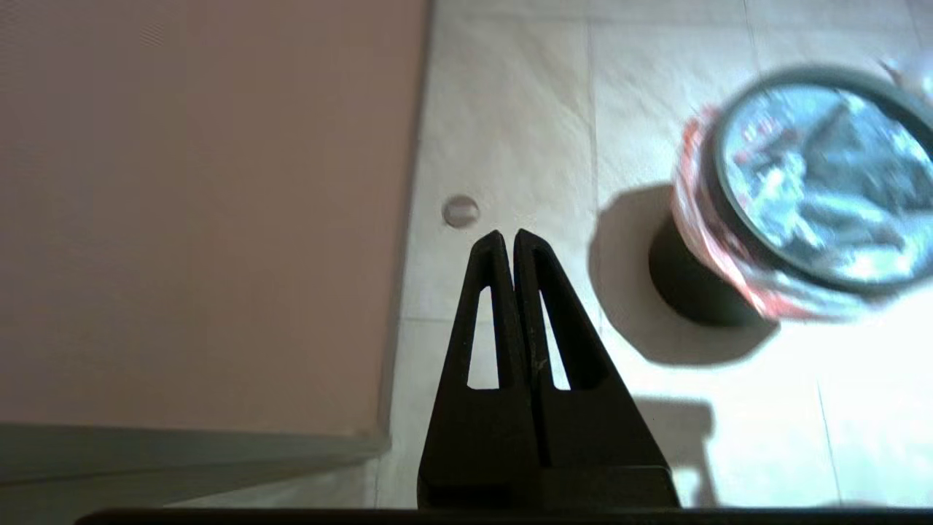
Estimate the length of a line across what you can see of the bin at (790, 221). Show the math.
Physical span ~ 25.1 cm
Opposite edges: (790, 69), (790, 316)
Span in the image = 316 - 69 = 247 px
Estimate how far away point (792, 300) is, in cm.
43.5
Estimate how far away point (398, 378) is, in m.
0.673
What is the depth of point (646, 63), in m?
0.872
